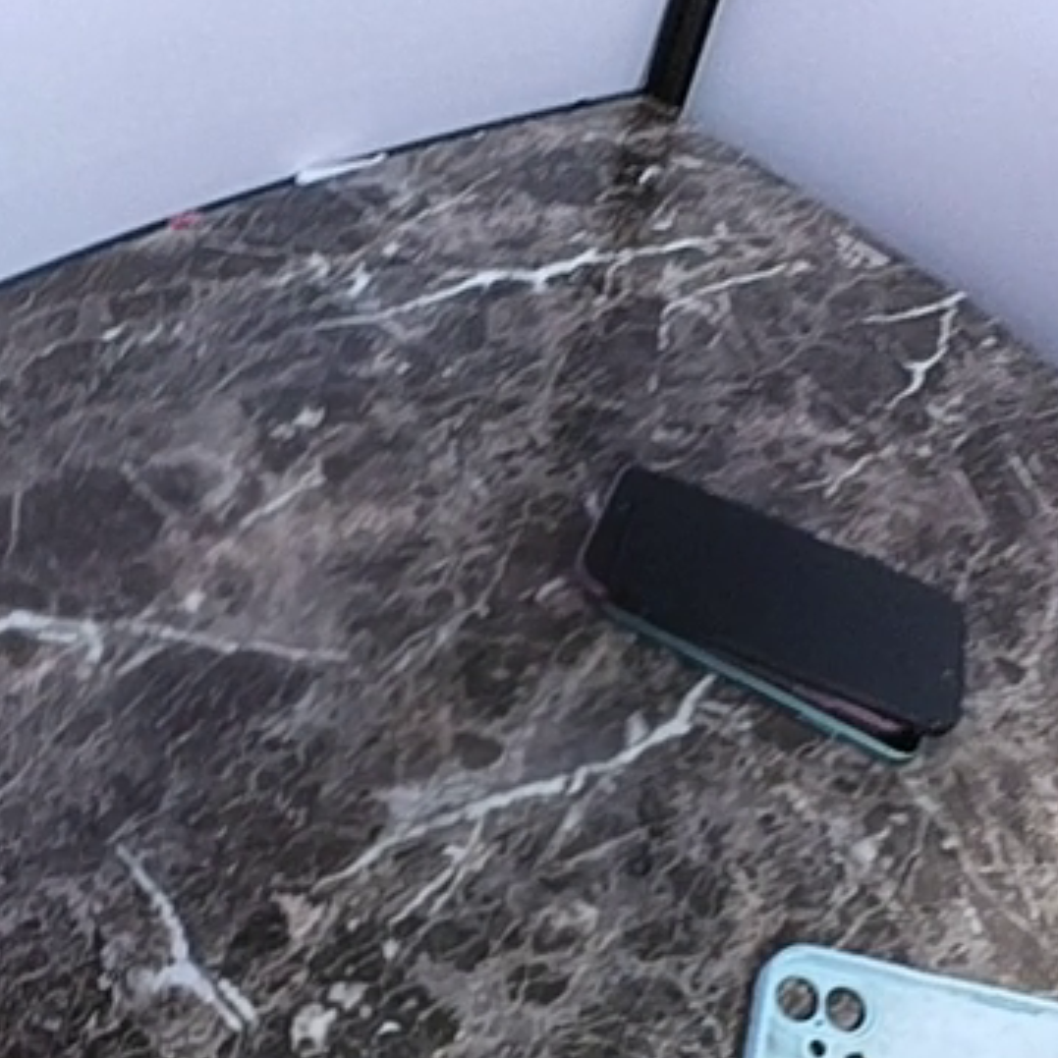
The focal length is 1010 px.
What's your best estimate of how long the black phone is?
6.2 inches
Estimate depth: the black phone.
15.0 inches
